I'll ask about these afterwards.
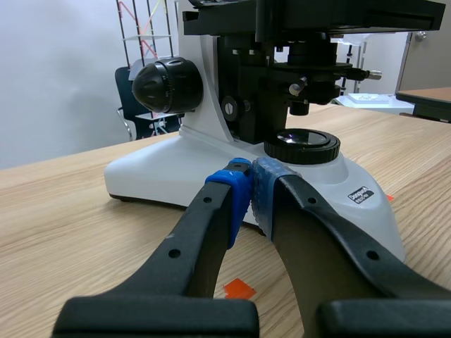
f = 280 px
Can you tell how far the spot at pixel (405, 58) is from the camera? 108.6in.
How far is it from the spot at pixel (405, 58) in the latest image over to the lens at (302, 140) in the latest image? 128.3in.
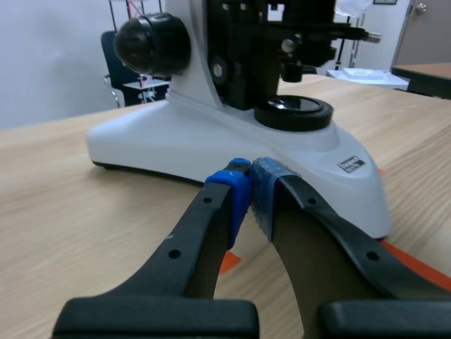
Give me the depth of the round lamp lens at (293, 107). 8.8in.
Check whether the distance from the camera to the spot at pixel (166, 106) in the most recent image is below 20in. Yes.
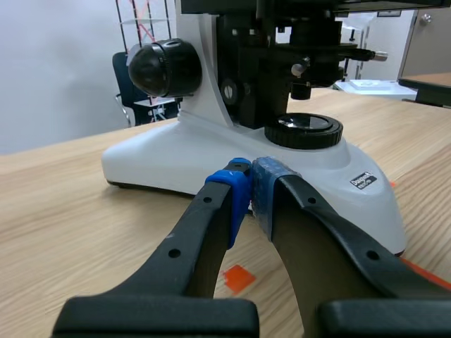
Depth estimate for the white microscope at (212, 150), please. 9.9in.
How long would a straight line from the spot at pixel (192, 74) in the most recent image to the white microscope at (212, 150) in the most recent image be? 2.9in.
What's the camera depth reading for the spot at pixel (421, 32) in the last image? 103.2in.
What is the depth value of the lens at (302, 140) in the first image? 9.3in.
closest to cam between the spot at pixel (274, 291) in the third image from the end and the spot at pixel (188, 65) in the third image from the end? The spot at pixel (274, 291) in the third image from the end.
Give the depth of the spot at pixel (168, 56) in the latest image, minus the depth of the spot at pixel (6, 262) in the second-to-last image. 2.1in.
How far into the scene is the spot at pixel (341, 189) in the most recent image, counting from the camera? 7.7in.
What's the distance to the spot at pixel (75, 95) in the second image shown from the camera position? 60.0in.
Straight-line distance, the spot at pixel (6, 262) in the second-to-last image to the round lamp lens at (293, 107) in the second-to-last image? 9.4in.
